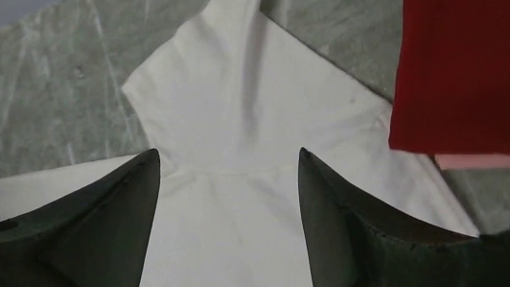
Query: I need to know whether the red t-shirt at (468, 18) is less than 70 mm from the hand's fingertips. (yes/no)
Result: no
